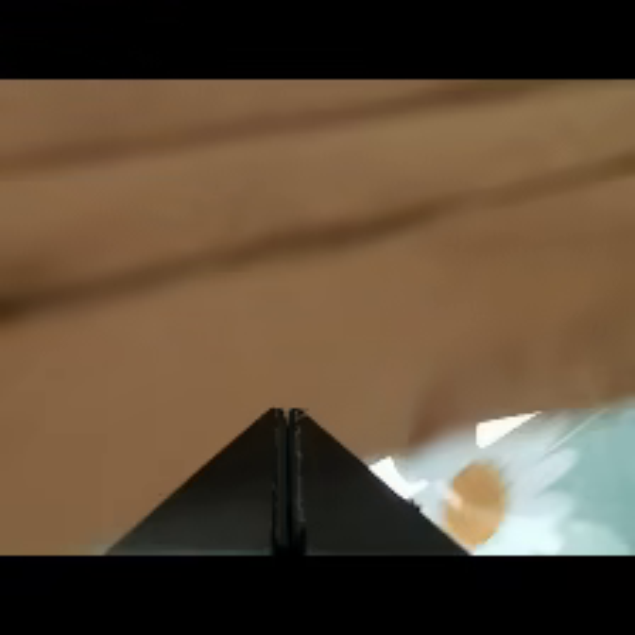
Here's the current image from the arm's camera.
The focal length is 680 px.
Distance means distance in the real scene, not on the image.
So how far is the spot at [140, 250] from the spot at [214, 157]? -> 4.1 cm
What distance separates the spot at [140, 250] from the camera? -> 22.3 cm
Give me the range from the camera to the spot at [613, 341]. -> 33.0 cm
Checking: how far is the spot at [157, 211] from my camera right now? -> 22.4 cm
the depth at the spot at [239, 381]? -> 24.4 cm
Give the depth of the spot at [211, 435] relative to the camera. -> 24.1 cm
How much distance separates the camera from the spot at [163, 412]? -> 23.2 cm
